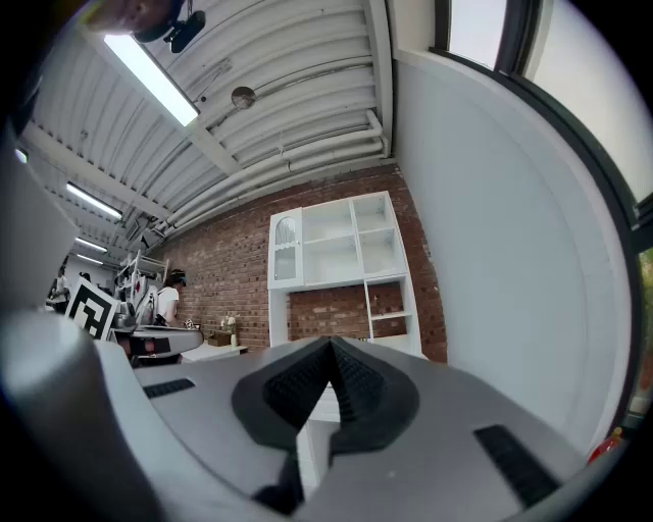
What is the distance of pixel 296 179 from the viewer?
5.558 ft

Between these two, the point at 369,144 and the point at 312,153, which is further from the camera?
the point at 312,153

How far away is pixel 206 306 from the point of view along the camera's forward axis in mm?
1599

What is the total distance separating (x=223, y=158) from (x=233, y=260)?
48.87 inches

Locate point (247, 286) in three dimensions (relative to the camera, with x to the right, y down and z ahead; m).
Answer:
(-0.867, 0.277, 1.512)

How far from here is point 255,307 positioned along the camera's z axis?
1.423m

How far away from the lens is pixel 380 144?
1249mm

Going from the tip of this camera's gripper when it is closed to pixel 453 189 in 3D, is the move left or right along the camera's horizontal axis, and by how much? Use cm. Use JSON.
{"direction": "right", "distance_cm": 71.9}

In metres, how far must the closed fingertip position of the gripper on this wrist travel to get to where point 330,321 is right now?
1.203

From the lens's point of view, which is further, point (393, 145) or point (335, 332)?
point (393, 145)

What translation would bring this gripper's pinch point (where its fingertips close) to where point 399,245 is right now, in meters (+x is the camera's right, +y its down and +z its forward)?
(0.472, -0.157, 0.859)

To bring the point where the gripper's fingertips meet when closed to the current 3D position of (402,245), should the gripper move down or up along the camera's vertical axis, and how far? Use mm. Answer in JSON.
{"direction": "up", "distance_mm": 157}

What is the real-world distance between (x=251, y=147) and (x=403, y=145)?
1690mm

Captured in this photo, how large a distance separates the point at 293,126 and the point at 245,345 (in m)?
2.353

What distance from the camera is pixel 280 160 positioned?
4.397 feet

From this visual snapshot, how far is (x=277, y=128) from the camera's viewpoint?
1330 millimetres

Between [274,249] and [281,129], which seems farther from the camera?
[281,129]

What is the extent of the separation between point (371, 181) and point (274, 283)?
1.385 metres

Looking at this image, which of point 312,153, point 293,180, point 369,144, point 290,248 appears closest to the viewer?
point 290,248

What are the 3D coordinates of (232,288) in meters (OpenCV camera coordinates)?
(-1.098, 0.307, 1.563)

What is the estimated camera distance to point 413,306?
2.751 feet

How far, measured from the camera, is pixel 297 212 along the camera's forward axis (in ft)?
3.967

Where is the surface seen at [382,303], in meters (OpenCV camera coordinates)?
(0.418, 0.335, 1.157)

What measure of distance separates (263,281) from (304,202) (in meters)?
0.959

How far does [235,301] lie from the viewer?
150.5cm

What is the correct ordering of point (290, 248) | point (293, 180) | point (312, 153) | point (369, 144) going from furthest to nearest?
point (293, 180)
point (312, 153)
point (369, 144)
point (290, 248)

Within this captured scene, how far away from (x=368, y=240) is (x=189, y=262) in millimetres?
2620
